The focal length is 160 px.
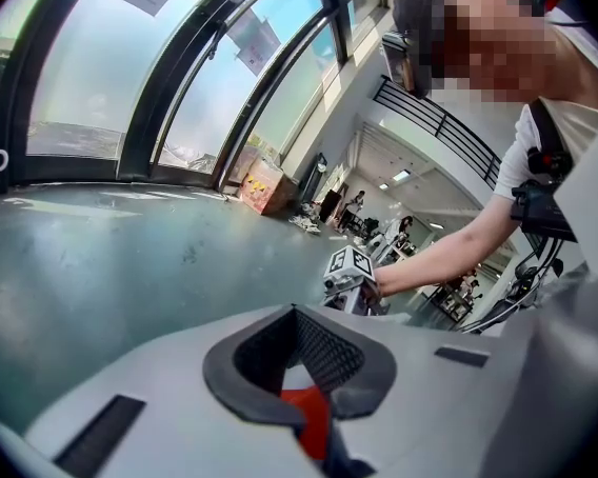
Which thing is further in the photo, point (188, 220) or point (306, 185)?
point (306, 185)

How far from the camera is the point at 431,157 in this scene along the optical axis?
2062 millimetres

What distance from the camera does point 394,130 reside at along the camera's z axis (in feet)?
6.94

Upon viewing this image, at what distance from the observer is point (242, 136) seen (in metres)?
1.06

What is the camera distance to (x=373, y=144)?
3.28 meters

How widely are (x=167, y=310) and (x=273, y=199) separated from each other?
123.0 cm

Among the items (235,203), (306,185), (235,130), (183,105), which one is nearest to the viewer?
(183,105)

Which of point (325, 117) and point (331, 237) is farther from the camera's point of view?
point (331, 237)

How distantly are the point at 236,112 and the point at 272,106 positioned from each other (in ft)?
1.42

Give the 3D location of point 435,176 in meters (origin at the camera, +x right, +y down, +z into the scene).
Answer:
(2.877, -1.284, 2.622)

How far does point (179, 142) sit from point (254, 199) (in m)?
0.77

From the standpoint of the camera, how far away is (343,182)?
17.196 feet

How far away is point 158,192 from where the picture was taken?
2.466 feet

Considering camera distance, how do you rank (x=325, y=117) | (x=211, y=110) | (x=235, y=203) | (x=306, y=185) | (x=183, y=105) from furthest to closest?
(x=306, y=185) → (x=325, y=117) → (x=235, y=203) → (x=211, y=110) → (x=183, y=105)

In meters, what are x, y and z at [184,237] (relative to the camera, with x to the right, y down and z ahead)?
(-0.522, -0.003, 0.636)

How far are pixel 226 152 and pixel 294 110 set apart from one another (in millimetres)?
967

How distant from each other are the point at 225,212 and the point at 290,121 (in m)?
1.31

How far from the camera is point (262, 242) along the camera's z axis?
40.47 inches

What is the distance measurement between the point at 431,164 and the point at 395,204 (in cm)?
295.8

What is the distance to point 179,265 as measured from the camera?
50.9 centimetres

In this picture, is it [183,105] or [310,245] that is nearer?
[183,105]

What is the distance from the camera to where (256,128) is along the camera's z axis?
1.25 m

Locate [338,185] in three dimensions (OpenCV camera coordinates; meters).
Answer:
(1.371, -1.833, 5.252)
